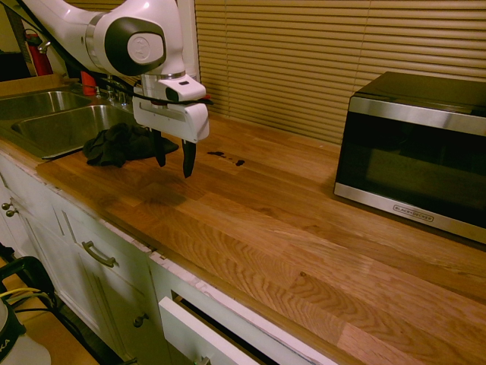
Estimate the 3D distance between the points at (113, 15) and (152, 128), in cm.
25.4
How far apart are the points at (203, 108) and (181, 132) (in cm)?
6.7
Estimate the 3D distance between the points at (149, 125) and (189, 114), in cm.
14.6
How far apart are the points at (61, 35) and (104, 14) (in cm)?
9.0
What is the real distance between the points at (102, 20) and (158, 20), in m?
0.09
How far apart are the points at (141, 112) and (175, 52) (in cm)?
16.7
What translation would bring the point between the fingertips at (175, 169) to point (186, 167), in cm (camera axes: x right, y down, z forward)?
3.3, -0.3, -4.7
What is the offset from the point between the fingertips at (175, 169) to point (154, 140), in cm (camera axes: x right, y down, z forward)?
-4.4, -6.6, -1.5
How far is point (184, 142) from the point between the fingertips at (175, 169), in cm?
9.9
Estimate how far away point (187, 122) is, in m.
0.57
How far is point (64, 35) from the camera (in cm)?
48.2
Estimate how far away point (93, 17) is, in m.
0.46
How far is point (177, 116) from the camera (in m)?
0.59
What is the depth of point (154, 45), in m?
0.48
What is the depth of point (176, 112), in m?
0.58
